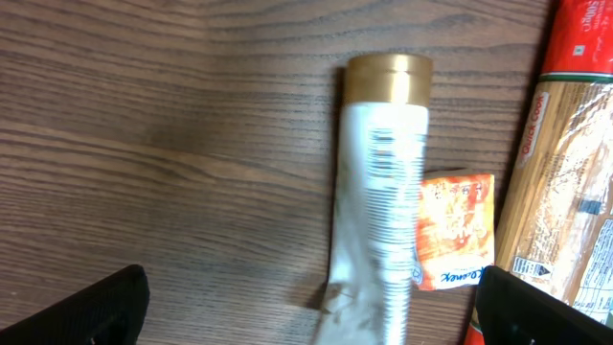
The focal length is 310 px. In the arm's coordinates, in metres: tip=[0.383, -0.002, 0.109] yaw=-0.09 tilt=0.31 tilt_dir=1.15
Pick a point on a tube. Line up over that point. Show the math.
Tube: at (384, 116)
Where the gripper would land: (288, 195)
Gap right in the image ≈ 0.049 m
Gap up in the image ≈ 0.053 m
Image right, in the arm's axes = (cos(yaw), sin(yaw)) = (cos(-0.09), sin(-0.09)) = (0.996, -0.090)
Image up, in the arm's axes = (-sin(yaw), cos(yaw)) = (0.090, 0.996)
Move = gap right · image right + gap up · image up = 0.049 · (0.996, -0.090) + 0.053 · (0.090, 0.996) = (0.054, 0.048) m
New position = tip + move = (0.383, -0.002) + (0.054, 0.048) = (0.437, 0.046) m
Length of the move = √(0.054² + 0.048²) = 0.072 m
Already lined up (within 0.02 m)? 0.072 ≥ 0.02, so no
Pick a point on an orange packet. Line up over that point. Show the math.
Orange packet: at (454, 247)
Where the gripper would land: (288, 195)
Gap right in the image ≈ 0.105 m
Gap up in the image ≈ -0.029 m
Image right, in the arm's axes = (cos(yaw), sin(yaw)) = (cos(-0.09), sin(-0.09)) = (0.996, -0.090)
Image up, in the arm's axes = (-sin(yaw), cos(yaw)) = (0.090, 0.996)
Move = gap right · image right + gap up · image up = 0.105 · (0.996, -0.090) + (-0.029) · (0.090, 0.996) = (0.102, -0.038) m
New position = tip + move = (0.383, -0.002) + (0.102, -0.038) = (0.485, -0.040) m
Length of the move = √(0.102² + (-0.038)²) = 0.109 m
Already lined up (within 0.02 m)? 0.109 ≥ 0.02, so no
